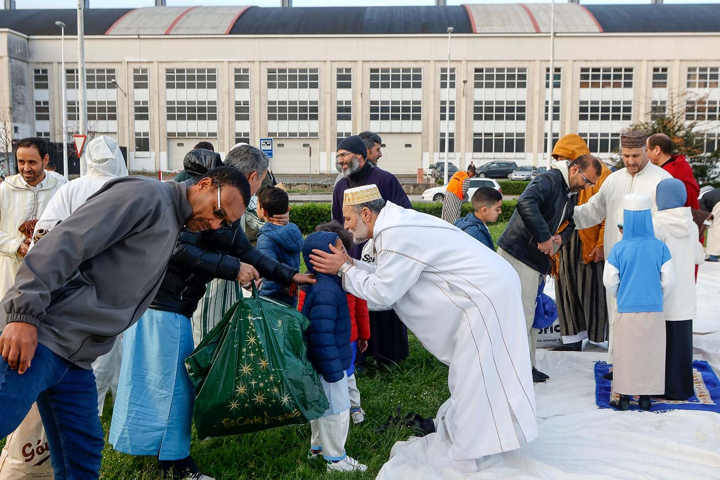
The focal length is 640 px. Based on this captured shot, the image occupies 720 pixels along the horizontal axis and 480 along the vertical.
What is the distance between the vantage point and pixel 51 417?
105 inches

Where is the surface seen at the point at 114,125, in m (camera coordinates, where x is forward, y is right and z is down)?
(49.94, -19.19, -8.94)

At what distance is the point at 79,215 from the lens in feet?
7.87

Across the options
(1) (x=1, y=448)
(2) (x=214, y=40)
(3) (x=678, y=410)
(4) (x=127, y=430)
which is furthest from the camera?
(2) (x=214, y=40)

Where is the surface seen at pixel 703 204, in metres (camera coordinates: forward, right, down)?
(12.83, 6.91, -0.70)

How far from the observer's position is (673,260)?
17.4ft

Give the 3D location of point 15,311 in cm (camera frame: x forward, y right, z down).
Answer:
(223, -121, 25)

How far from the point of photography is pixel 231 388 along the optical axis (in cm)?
341

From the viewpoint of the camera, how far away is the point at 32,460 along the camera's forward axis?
3.35m

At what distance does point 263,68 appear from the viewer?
4878cm

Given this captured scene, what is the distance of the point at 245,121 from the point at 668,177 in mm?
46200

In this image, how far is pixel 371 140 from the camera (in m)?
6.69

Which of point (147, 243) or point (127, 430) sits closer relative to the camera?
point (147, 243)

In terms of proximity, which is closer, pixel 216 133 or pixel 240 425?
pixel 240 425

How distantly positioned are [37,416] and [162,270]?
1.31 m

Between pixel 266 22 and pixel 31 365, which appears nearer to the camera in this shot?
pixel 31 365

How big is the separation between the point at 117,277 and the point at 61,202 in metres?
1.85

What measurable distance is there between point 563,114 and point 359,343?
47.9m

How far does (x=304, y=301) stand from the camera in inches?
150

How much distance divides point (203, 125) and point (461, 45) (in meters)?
20.7

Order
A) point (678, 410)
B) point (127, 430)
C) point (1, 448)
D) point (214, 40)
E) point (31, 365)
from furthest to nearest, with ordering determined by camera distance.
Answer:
1. point (214, 40)
2. point (678, 410)
3. point (1, 448)
4. point (127, 430)
5. point (31, 365)

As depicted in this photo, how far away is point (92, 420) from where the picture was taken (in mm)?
2738

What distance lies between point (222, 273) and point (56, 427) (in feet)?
3.65
